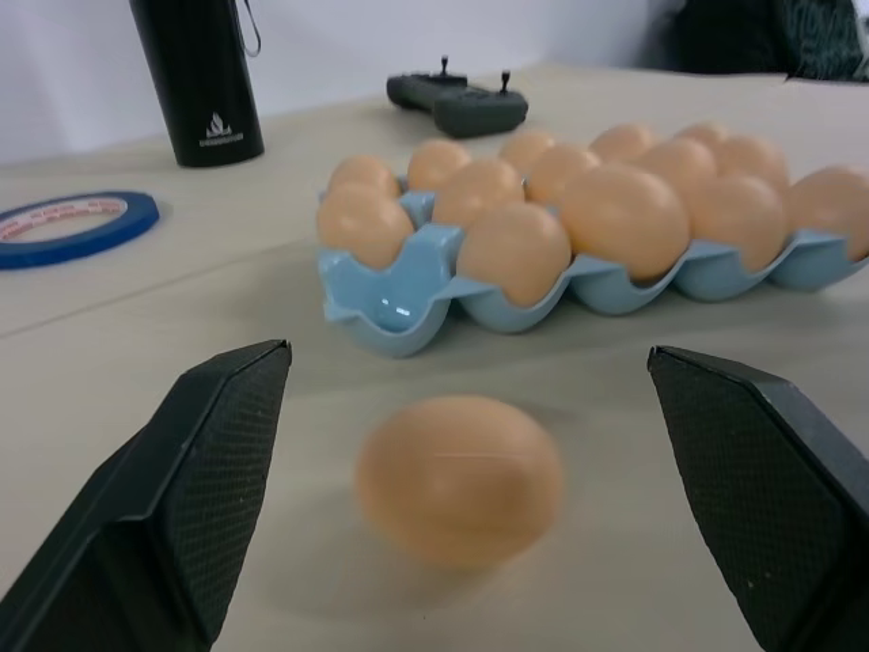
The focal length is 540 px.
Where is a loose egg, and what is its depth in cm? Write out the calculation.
Location: (460, 478)
Endpoints: (356, 482), (564, 482)
Apparent size = 564 − 356 = 208 px
Physical size ≈ 5.0 cm
Distance from the camera = focal length × physical size / apparent size = 540 × 5.0 / 208 = 13.0 cm
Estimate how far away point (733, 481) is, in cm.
7.5
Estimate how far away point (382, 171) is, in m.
0.281
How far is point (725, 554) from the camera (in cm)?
7.8
